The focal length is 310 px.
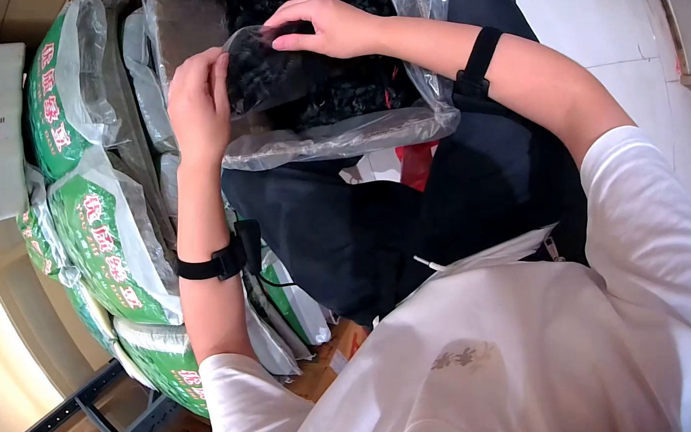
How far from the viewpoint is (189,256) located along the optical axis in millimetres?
314

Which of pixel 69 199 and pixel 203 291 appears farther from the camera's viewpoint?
pixel 69 199

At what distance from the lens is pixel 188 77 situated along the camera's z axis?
25.3 centimetres

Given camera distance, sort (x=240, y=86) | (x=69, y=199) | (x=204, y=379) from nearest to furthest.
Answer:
(x=204, y=379), (x=240, y=86), (x=69, y=199)

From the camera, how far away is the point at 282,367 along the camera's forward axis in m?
0.79

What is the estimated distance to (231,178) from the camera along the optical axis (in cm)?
53.2

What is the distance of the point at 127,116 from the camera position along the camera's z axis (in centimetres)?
49.6

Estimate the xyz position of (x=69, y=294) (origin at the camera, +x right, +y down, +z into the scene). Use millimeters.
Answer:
(-1049, 332, 794)

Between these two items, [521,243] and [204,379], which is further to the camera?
[521,243]

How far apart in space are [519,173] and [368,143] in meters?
0.20

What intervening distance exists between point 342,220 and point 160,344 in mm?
502

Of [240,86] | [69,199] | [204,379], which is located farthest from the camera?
[69,199]

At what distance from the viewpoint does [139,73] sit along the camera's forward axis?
1.704ft

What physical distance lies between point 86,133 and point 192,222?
37.9 centimetres

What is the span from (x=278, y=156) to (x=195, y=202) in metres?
0.17

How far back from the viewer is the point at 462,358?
23.4cm

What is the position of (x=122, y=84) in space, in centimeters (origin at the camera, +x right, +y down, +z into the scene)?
(-47.5, -28.2, 48.5)

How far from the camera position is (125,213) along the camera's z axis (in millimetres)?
450

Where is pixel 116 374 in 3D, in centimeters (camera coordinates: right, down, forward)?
(-108.4, 81.3, 103.8)

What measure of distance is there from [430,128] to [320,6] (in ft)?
0.62

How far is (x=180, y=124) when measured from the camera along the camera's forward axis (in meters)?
0.28

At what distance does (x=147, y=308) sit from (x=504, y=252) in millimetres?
629
